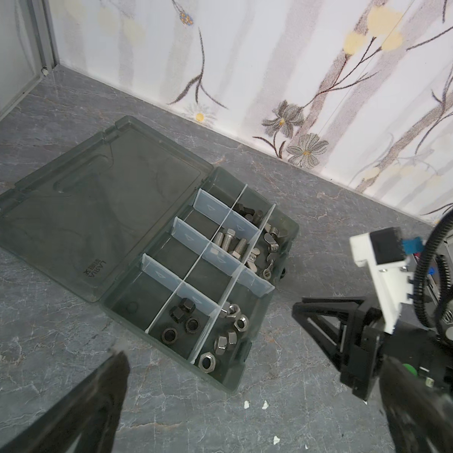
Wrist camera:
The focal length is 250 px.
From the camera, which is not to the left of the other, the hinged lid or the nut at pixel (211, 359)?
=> The nut
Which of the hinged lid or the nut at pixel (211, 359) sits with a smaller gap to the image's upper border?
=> The hinged lid
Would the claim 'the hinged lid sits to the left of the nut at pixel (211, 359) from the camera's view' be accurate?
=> Yes
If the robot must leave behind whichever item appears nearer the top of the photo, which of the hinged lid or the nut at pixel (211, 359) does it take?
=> The nut
